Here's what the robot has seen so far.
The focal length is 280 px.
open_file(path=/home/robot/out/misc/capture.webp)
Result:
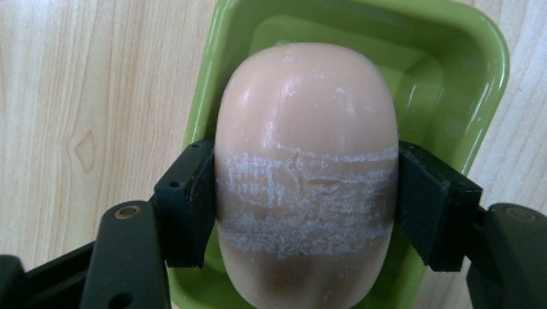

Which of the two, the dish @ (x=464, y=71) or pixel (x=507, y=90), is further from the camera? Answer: pixel (x=507, y=90)
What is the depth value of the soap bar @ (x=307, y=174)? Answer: The depth is 6.7cm.
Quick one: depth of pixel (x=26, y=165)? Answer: It's roughly 14.4cm from the lens.
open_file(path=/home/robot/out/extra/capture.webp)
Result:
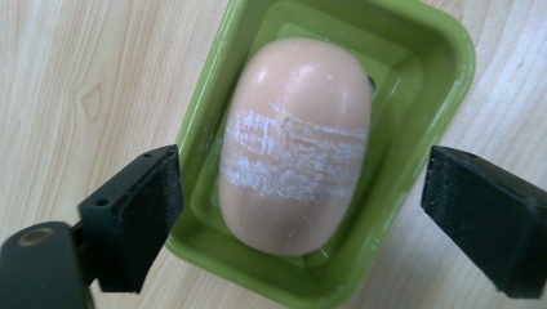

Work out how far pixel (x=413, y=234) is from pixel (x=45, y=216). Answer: I'd say 20.5cm.
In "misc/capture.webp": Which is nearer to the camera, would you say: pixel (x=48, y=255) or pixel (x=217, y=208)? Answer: Going with pixel (x=217, y=208).
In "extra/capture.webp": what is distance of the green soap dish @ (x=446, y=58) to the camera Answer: Approximately 10.3cm.
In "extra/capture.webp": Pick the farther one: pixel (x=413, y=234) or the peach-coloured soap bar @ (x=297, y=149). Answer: I'd go with pixel (x=413, y=234).
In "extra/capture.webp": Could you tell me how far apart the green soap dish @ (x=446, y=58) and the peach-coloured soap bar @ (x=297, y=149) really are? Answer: Just about 6.4cm.
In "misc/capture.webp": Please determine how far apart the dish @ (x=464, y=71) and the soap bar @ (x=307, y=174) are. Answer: Roughly 6.6cm.
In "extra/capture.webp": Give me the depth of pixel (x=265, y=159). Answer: The camera is 10.5cm from pixel (x=265, y=159).
